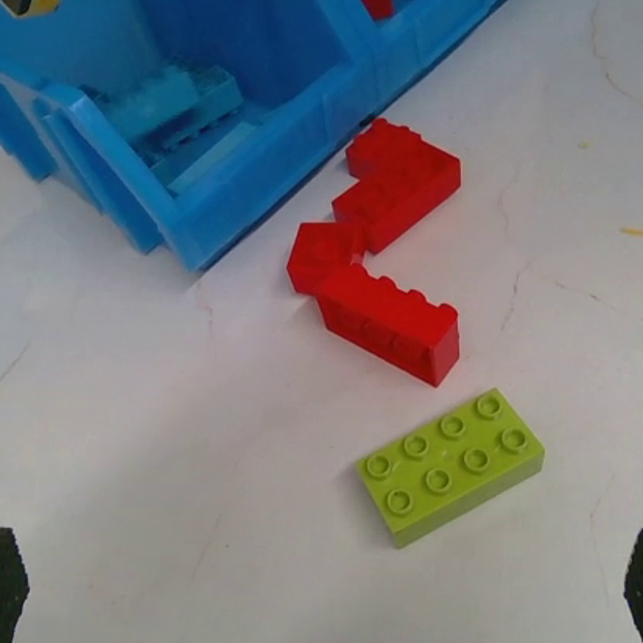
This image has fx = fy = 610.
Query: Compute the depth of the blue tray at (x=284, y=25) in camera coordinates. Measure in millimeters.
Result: 346 millimeters.
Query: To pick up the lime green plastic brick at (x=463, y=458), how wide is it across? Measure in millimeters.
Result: 34 millimeters.
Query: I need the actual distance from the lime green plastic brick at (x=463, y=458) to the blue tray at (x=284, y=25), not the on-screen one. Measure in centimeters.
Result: 26.1 centimeters.
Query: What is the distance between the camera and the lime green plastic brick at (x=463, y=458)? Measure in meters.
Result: 0.227 meters.
